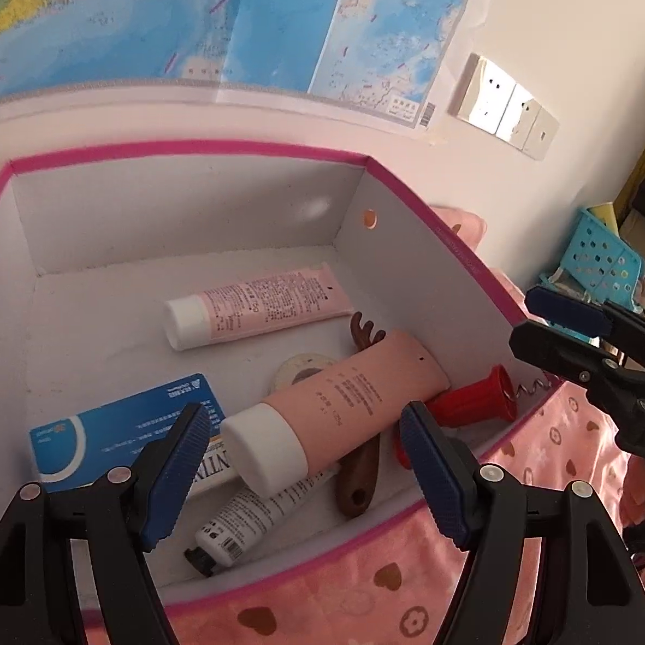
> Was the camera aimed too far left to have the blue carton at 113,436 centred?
No.
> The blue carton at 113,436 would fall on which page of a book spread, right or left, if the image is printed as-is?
Left.
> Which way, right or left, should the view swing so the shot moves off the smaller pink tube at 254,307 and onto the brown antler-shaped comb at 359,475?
Right.
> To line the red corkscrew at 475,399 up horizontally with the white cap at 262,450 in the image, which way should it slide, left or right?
Left.
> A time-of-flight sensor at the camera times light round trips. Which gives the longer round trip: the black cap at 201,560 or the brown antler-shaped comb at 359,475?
The brown antler-shaped comb.
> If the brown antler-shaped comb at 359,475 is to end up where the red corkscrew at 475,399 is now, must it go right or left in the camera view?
Right.
